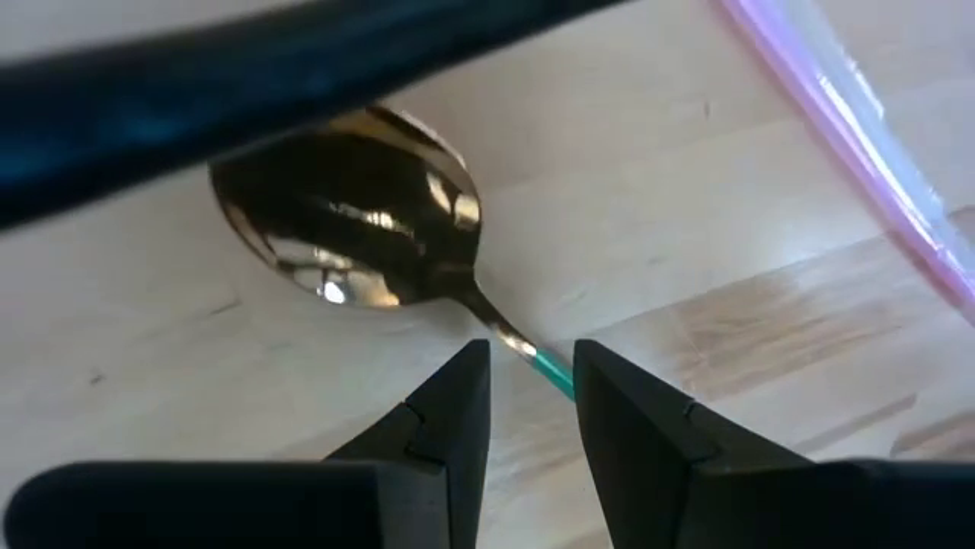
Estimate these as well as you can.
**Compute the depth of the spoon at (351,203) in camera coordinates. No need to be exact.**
approx. 9 cm

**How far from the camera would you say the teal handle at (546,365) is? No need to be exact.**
approx. 13 cm

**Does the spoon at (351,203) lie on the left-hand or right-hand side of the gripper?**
left

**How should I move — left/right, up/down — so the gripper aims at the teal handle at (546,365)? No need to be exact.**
0 cm right, 1 cm down

